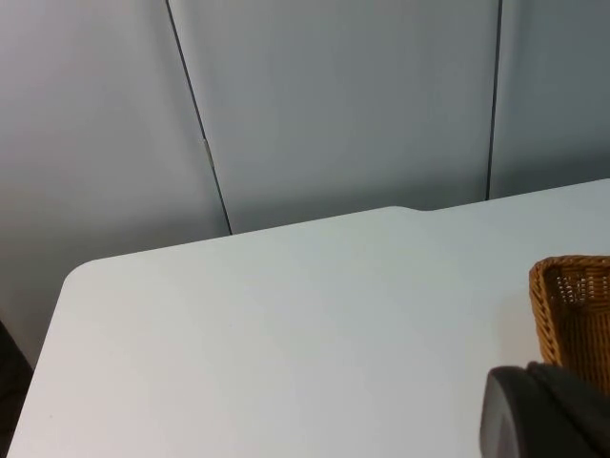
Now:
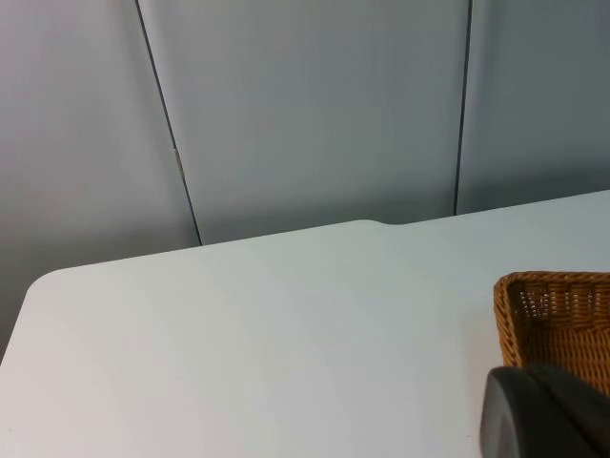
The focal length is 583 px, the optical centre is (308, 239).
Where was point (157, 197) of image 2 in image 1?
[188, 188]
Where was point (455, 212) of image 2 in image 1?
[487, 196]
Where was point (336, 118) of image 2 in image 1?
[365, 104]
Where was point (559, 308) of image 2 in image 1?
[596, 293]
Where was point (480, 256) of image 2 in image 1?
[515, 241]
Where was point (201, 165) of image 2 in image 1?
[230, 154]
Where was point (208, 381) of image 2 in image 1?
[241, 368]
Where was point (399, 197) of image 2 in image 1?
[430, 182]
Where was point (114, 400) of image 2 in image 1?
[151, 387]
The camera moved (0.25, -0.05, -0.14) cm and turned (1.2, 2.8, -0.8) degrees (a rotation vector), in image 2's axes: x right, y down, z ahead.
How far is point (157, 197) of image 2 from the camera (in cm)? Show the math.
Same point in image 1: (188, 188)
Lens distortion: small
Without the rotation = (188, 188) rotated by (-1.2, -2.8, 0.8) degrees = (159, 198)
Parallax in x = 159 - 157 = 2 px, too small to triangulate
Estimated depth ≈ 86.9 cm
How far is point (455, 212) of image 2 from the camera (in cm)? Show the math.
Same point in image 1: (487, 196)
Lens distortion: small
Without the rotation = (487, 196) rotated by (-1.2, -2.8, 0.8) degrees = (457, 211)
Parallax in x = 457 - 455 = 2 px, too small to triangulate
Estimated depth ≈ 95.1 cm
